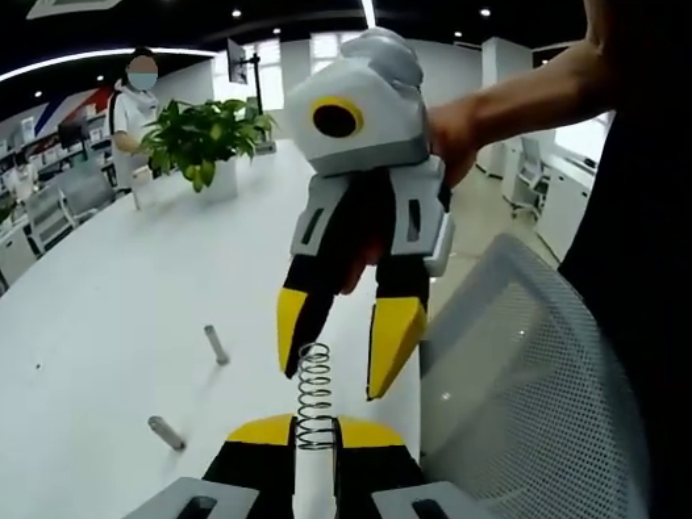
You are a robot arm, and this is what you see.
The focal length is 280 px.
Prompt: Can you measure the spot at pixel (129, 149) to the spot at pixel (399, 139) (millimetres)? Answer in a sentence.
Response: The straight-line distance between the spot at pixel (129, 149) and the spot at pixel (399, 139) is 1517 millimetres.

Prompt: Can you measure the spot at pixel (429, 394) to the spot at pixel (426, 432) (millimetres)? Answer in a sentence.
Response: The straight-line distance between the spot at pixel (429, 394) and the spot at pixel (426, 432) is 49 millimetres.

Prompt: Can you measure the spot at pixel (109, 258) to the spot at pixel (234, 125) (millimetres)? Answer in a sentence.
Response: The straight-line distance between the spot at pixel (109, 258) and the spot at pixel (234, 125) is 466 millimetres.

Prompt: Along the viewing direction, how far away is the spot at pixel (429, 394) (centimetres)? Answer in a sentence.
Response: In this image, the depth of the spot at pixel (429, 394) is roughly 30.6 centimetres.

